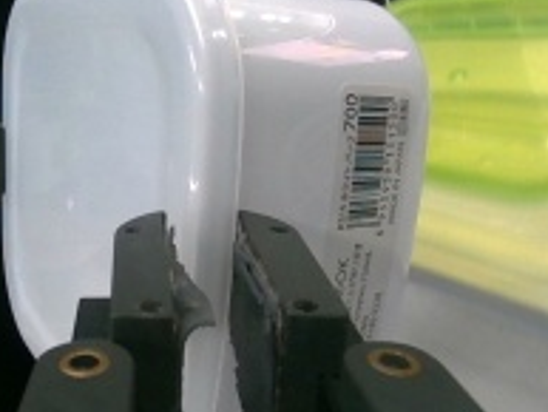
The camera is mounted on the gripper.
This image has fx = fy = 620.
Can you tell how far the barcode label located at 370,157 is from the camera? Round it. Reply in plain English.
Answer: In this image, the depth of the barcode label located at 370,157 is roughly 6 inches.
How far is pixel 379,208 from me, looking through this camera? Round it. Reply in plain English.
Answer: From the lens, pixel 379,208 is about 7 inches away.
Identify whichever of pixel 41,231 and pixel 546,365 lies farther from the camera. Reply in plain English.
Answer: Of the two, pixel 41,231 and pixel 546,365, the farther is pixel 546,365.
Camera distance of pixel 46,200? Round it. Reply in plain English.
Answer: The distance from the camera to pixel 46,200 is 7 inches.
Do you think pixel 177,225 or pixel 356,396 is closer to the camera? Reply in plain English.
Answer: In the comparison between pixel 177,225 and pixel 356,396, the closer to the camera is pixel 356,396.
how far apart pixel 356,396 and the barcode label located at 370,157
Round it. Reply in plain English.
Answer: From pixel 356,396 to the barcode label located at 370,157 it is 4 inches.
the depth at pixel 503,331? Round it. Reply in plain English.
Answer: Pixel 503,331 lies at roughly 17 inches from the camera.
